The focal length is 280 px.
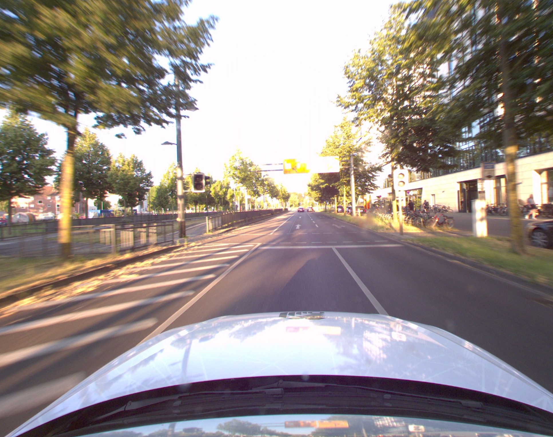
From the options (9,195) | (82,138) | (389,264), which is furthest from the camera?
(9,195)

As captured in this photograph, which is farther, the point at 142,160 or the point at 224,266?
the point at 142,160

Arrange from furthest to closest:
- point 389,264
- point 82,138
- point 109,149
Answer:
point 109,149 → point 82,138 → point 389,264

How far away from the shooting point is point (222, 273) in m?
6.65

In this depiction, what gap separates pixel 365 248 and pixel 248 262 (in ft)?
14.1

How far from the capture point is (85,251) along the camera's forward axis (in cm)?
1035

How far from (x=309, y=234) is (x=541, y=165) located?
65.2ft

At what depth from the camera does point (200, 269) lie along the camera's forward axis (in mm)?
7175

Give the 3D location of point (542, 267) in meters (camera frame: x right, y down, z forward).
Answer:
(5.25, 0.96, 5.10)

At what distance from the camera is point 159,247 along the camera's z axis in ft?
34.4

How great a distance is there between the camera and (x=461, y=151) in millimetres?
14138

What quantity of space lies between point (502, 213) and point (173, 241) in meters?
25.3

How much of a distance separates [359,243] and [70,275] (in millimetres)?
8960

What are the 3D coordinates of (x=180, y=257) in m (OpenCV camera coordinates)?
(-2.94, 1.19, 8.92)

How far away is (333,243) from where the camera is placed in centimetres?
1117

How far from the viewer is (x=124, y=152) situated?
93.1ft

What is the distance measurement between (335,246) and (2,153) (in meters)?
34.0

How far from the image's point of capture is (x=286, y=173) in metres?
31.5

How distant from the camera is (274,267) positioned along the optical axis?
6997 millimetres

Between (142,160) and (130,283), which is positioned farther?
(142,160)

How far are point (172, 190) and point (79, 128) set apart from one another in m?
33.5

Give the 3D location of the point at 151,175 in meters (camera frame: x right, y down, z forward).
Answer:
(-21.94, -7.67, 50.79)

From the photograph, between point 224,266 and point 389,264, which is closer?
point 389,264
